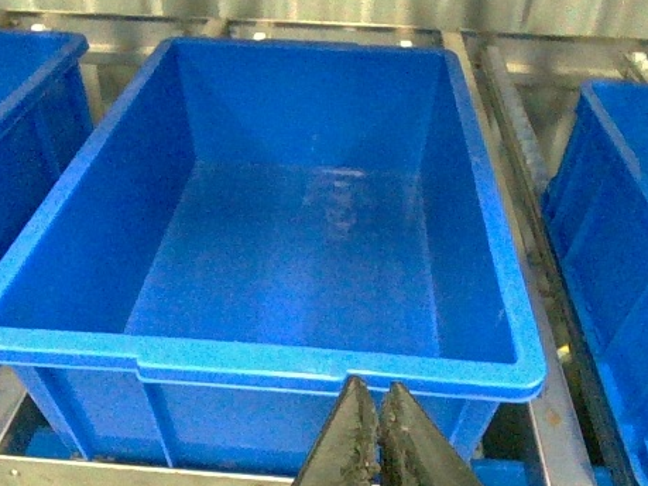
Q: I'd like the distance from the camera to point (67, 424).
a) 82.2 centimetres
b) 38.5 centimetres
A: b
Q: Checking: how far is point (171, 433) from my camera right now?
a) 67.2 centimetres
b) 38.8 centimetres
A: b
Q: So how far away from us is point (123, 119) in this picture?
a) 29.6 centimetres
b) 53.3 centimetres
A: b
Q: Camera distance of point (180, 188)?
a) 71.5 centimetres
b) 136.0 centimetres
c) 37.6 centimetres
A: a
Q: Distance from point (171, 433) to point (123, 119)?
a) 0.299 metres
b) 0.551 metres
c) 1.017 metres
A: a
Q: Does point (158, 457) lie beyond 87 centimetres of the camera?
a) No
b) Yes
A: a
